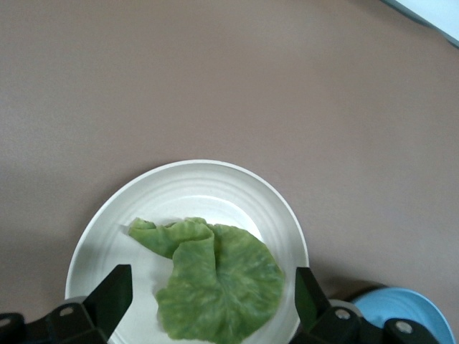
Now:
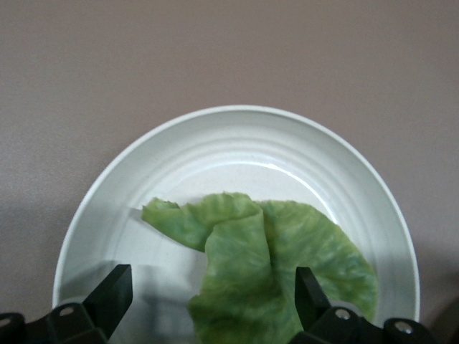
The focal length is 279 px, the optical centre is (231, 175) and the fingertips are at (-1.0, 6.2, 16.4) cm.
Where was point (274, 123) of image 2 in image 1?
[229, 172]
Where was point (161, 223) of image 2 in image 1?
[142, 239]
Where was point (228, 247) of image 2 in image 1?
[188, 257]
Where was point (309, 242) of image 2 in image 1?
[243, 255]
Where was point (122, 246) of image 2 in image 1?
[111, 251]
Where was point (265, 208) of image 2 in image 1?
[216, 230]
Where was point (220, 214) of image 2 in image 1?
[185, 235]
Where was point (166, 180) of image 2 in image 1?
[146, 205]
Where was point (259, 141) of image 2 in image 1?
[217, 182]
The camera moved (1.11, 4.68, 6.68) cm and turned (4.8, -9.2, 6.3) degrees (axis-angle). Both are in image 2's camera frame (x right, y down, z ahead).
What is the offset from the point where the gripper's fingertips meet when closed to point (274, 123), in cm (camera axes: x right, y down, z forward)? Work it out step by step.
Match in image 1: (229, 172)
Lens distortion: small
Without the rotation = (229, 172) rotated by (-4.8, 9.2, -6.3) degrees = (275, 193)
Shift in y = 193 − 123 = 70 px
Pixels from centre = 193 − 175 = 18 px
Depth = (focal length × move down − pixels from centre × move ahead) ÷ shift = (279 × 4.68 − 18 × 6.68) ÷ 70 = (1305.72 − 120.24) ÷ 70 = 1185.48 ÷ 70 = 16.9 cm
Right of the camera = (x − centre x) × depth ÷ focal length = (274 − 231) × 16.9 ÷ 279 = 2.6 cm
Down from the camera = (y − centre y) × depth ÷ focal length = (123 − 175) × 16.9 ÷ 279 = -3.1 cm
From the fingertips = (right, down, depth) − fingertips = (2.6, -3.1, 16.9) − (-1.0, 6.2, 16.4) = (3.6, -9.3, 0.5) cm
Between the fingers? no
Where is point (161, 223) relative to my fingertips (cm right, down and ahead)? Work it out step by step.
Match in image 1: (142, 239)
Lens distortion: small
Without the rotation = (142, 239) rotated by (-4.8, 9.2, -6.3) degrees = (196, 268)
Shift in y = 268 − 223 = 45 px
Pixels from centre = 268 − 175 = 93 px
Depth = (focal length × move down − pixels from centre × move ahead) ÷ shift = (279 × 4.68 − 93 × 6.68) ÷ 45 = (1305.72 − 621.24) ÷ 45 = 684.48 ÷ 45 = 15.2 cm
Right of the camera = (x − centre x) × depth ÷ focal length = (161 − 231) × 15.2 ÷ 279 = -3.8 cm
Down from the camera = (y − centre y) × depth ÷ focal length = (223 − 175) × 15.2 ÷ 279 = 2.6 cm
From the fingertips = (right, down, depth) − fingertips = (-3.8, 2.6, 15.2) − (-1.0, 6.2, 16.4) = (-2.8, -3.6, -1.2) cm
Between the fingers? no
